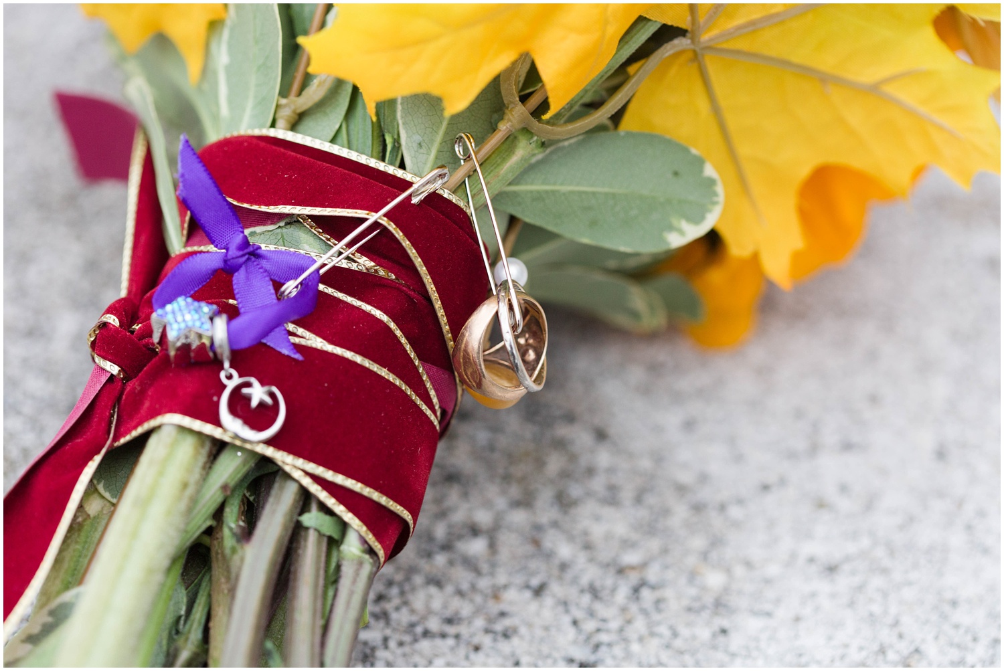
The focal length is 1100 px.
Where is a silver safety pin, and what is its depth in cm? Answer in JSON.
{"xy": [495, 225], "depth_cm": 19.1}
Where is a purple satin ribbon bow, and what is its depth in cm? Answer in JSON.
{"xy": [238, 264], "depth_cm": 18.0}
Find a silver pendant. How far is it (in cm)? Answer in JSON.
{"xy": [255, 399], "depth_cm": 16.9}
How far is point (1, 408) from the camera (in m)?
0.239
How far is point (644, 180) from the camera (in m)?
0.211
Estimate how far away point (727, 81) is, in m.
0.220
